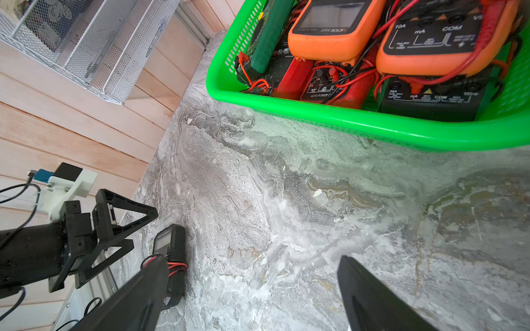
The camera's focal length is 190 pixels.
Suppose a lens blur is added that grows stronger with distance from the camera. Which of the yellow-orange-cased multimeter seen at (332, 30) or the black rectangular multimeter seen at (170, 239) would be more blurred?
the black rectangular multimeter

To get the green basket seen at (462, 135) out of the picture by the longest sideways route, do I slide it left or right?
left

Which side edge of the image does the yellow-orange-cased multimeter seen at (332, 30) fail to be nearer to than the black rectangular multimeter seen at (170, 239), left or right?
left

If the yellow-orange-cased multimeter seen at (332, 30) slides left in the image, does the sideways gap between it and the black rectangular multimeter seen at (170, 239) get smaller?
yes

